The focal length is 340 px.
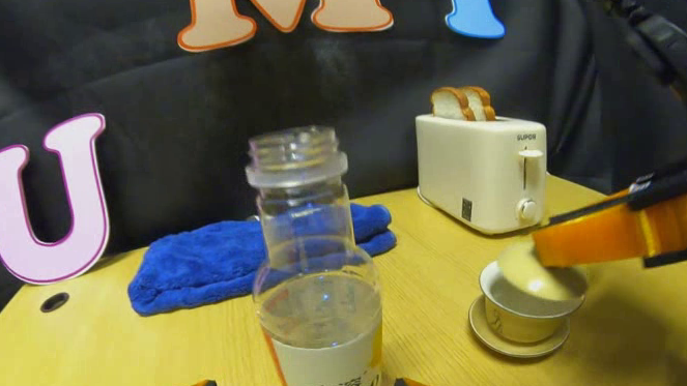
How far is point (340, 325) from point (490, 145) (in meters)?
0.328

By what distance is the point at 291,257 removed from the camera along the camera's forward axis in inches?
4.75

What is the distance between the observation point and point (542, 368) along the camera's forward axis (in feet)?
0.590

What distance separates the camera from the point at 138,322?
0.943ft

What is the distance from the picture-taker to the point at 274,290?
12.3 centimetres

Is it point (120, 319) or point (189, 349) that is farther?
point (120, 319)

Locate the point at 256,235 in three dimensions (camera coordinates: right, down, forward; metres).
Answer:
(-0.115, 0.063, 0.424)

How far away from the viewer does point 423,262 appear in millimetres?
354

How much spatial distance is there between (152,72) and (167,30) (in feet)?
0.266

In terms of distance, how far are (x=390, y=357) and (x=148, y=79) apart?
51.1 centimetres

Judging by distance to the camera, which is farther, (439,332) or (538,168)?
(538,168)

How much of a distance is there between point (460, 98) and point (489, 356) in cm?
36.0

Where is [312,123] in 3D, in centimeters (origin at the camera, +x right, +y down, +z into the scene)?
(-4.8, -13.0, 53.1)

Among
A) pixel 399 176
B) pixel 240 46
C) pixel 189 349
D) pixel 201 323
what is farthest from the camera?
pixel 399 176

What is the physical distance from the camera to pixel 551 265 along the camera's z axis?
0.194 metres

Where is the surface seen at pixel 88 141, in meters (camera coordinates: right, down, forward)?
(-0.384, -0.112, 0.397)

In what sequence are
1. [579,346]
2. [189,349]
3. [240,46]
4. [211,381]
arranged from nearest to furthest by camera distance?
[211,381] < [579,346] < [189,349] < [240,46]

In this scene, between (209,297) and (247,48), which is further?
(247,48)

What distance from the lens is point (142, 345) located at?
0.249 metres

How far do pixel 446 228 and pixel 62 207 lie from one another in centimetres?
61.4

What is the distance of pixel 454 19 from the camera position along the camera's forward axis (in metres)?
0.526

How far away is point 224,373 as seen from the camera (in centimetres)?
21.4

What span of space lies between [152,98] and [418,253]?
1.474 feet
